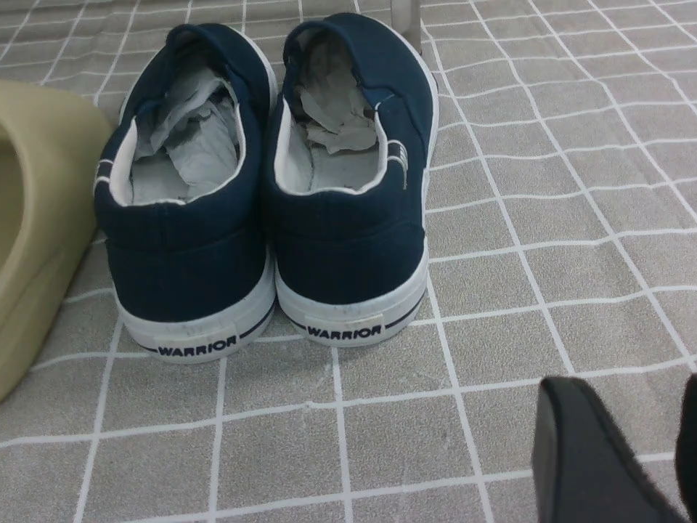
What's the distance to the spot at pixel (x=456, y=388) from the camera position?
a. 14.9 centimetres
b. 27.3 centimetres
b
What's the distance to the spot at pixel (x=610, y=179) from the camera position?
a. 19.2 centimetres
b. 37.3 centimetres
b
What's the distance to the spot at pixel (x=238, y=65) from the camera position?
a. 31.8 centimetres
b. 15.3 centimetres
a
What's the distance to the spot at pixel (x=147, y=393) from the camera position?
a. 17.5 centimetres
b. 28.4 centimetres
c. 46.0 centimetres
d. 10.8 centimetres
b
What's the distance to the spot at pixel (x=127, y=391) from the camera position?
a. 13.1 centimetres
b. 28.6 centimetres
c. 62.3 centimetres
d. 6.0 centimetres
b
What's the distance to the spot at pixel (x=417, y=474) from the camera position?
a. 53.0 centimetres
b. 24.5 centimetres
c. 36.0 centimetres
b
